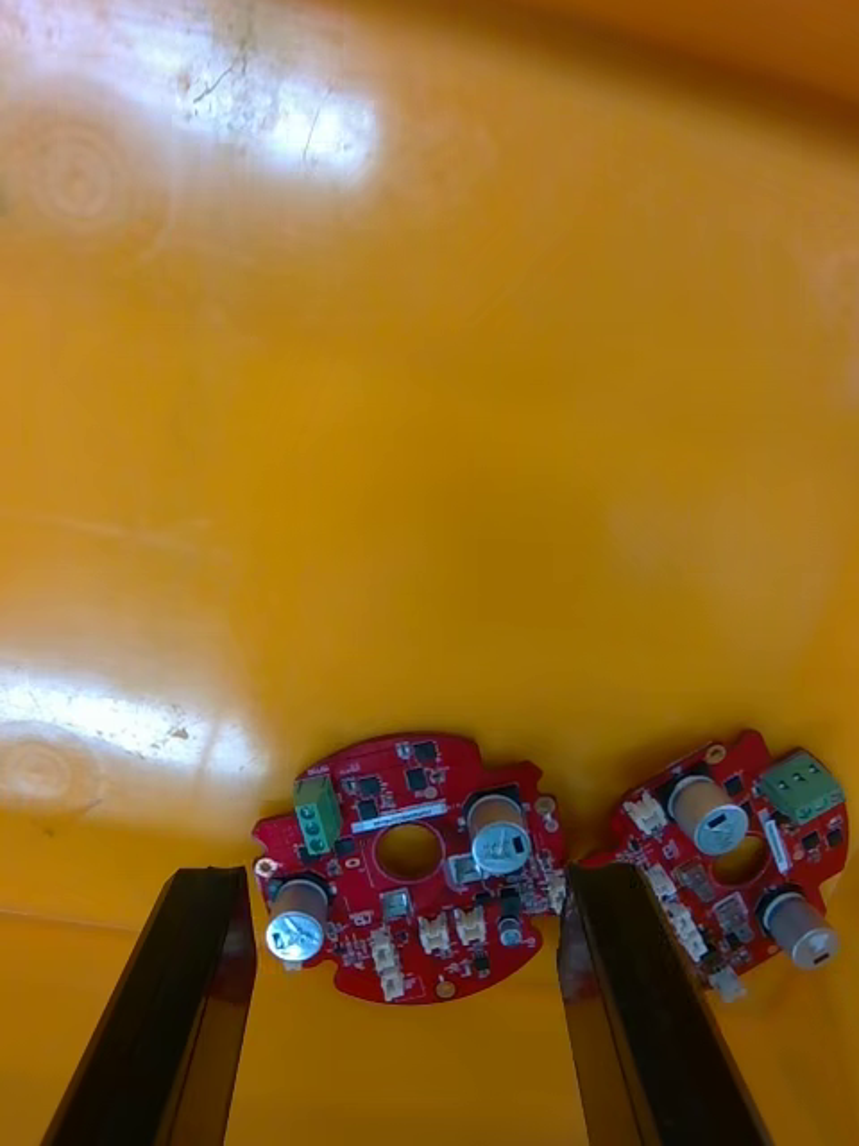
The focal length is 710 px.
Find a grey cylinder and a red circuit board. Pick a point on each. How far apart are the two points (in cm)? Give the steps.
Grey cylinder: pixel (702, 810), depth ≈ 18.6 cm
Red circuit board: pixel (451, 774), depth ≈ 20.1 cm
Gap in the image plane ≈ 6.6 cm
Depth gap = 20.1 − 18.6 = 1.5 cm
Distance = √(gap in the image plane² + depth gap²) = √(6.6² + 1.5²) = 6.8 cm
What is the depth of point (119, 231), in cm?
15.3
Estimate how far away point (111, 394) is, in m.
0.165
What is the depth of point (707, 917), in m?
0.218
